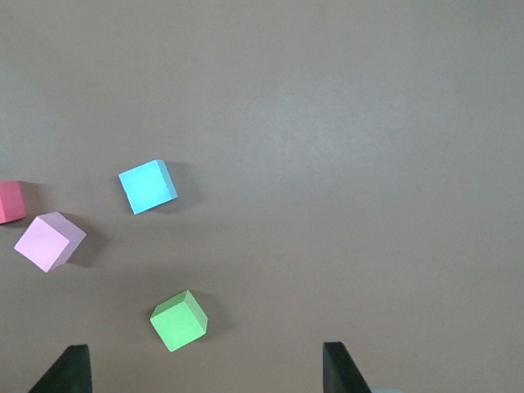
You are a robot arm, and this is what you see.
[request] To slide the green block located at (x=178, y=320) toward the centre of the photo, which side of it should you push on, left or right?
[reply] left
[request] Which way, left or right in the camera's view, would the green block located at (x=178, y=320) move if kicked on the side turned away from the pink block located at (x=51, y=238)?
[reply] left
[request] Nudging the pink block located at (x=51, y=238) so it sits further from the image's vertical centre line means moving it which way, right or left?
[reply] left
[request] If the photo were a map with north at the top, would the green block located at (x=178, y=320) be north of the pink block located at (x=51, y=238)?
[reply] no
